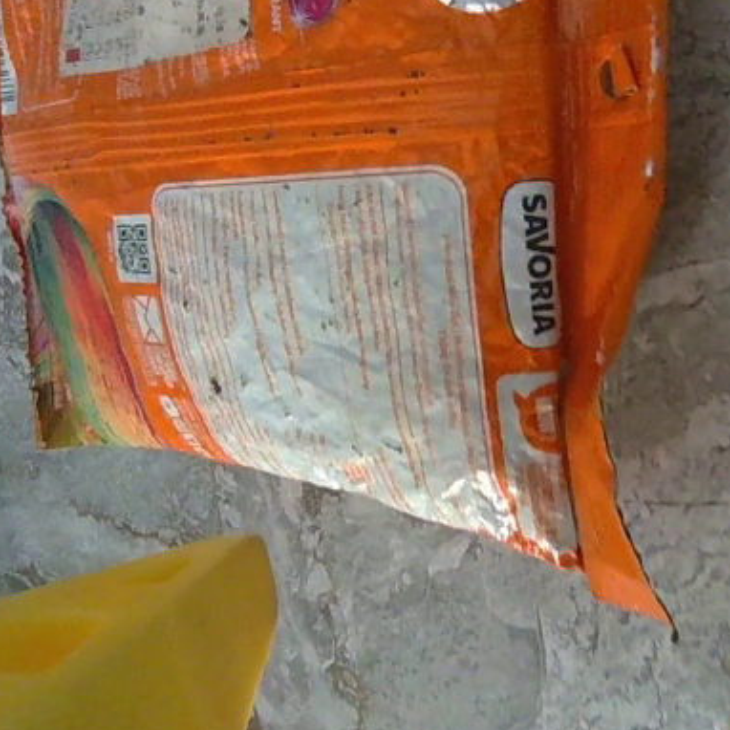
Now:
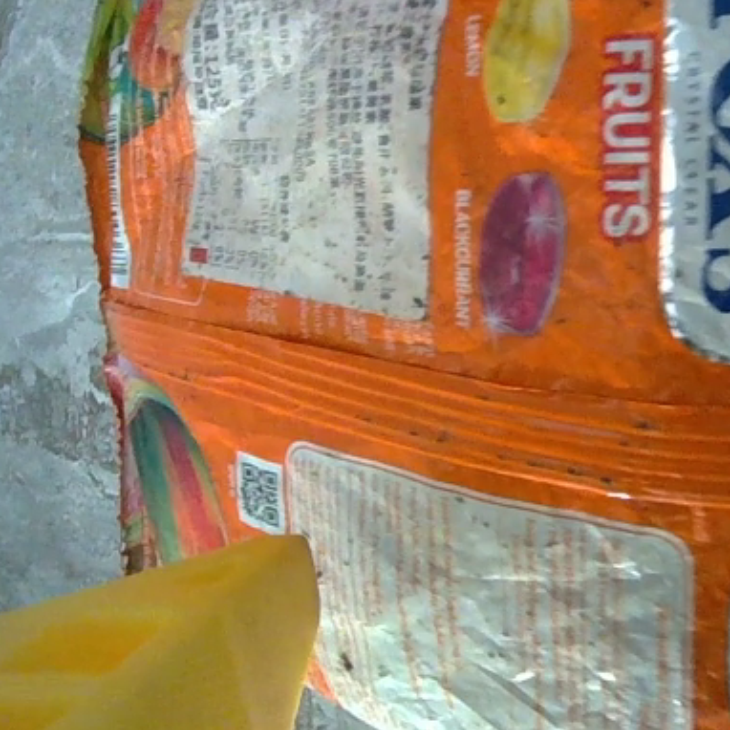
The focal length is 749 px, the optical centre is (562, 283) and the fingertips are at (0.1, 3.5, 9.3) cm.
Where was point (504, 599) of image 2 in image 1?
[328, 267]
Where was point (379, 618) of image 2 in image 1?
[235, 325]
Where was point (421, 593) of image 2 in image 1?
[264, 285]
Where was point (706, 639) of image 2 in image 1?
[483, 260]
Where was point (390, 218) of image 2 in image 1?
out of view
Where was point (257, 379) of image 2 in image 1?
[124, 144]
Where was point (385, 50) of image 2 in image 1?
out of view
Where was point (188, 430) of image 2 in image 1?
[72, 216]
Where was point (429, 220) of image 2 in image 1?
out of view
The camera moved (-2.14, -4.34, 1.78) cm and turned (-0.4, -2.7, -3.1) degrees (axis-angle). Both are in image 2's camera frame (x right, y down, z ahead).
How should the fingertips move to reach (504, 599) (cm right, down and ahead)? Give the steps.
In image 1: (328, 267)
Lens distortion: small
Without the rotation = (328, 267) rotated by (0.4, 2.7, 3.1) degrees = (367, 250)
Disparity in y = 250 - 599 = -349 px
Pixels from centre = 250 - 283 = -33 px
Depth = (focal length · move down - pixels from centre · move ahead) / disparity = (749 · (-4.34) - (-33) · 1.78) / (-349) = (-3250.66 - (-58.74)) / (-349) = -3191.92 / (-349) = 9.1 cm
Right of the camera = (x - centre x) · depth / focal length = (504 - 562) · 9.1 / 749 = -0.7 cm
Down from the camera = (y - centre y) · depth / focal length = (599 - 283) · 9.1 / 749 = 3.8 cm
Offset = (right, down, depth) - fingertips = (-0.7, 3.8, 9.1) - (0.1, 3.5, 9.3) = (-0.8, 0.3, -0.2) cm
Between the fingers? yes
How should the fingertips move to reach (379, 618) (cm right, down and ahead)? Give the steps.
In image 1: (235, 325)
Lens distortion: small
Without the rotation = (235, 325) rotated by (0.4, 2.7, 3.1) degrees = (275, 303)
Disparity in y = 303 - 618 = -315 px
Pixels from centre = 303 - 283 = 20 px
Depth = (focal length · move down - pixels from centre · move ahead) / disparity = (749 · (-4.34) - 20 · 1.78) / (-315) = (-3250.66 - 35.6) / (-315) = -3286.26 / (-315) = 10.4 cm
Right of the camera = (x - centre x) · depth / focal length = (379 - 562) · 10.4 / 749 = -2.5 cm
Down from the camera = (y - centre y) · depth / focal length = (618 - 283) · 10.4 / 749 = 4.7 cm
Offset = (right, down, depth) - fingertips = (-2.5, 4.7, 10.4) - (0.1, 3.5, 9.3) = (-2.6, 1.2, 1.1) cm
Between the fingers? maybe
